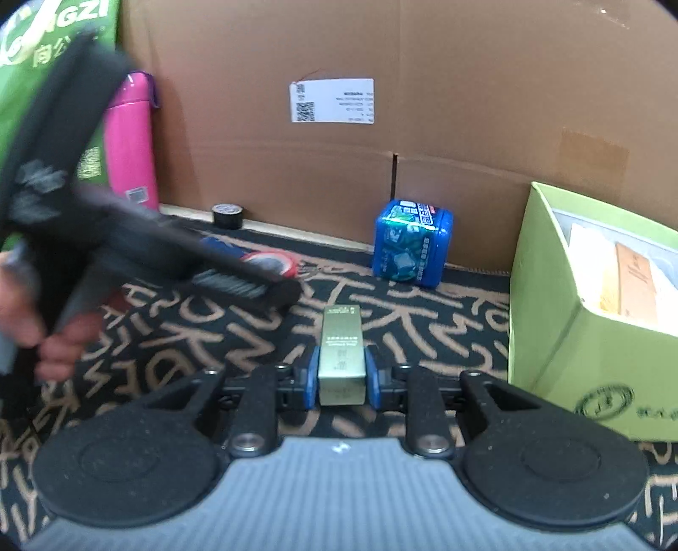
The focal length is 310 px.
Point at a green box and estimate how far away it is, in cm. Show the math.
Pixel: (342, 371)
Edge pixels: (319, 355), (364, 355)
Size in the image = 364 - 319 = 45 px
Physical size ~ 1.8 cm
Distance from the camera = focal length * physical size / size in the image = 310 * 1.8 / 45 = 12.4 cm
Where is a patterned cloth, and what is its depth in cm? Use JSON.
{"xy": [453, 328], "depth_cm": 20.6}
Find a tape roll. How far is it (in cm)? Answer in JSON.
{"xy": [227, 217], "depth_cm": 32.8}
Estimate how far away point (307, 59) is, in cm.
23.1
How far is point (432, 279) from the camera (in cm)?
24.3
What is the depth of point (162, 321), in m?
0.201
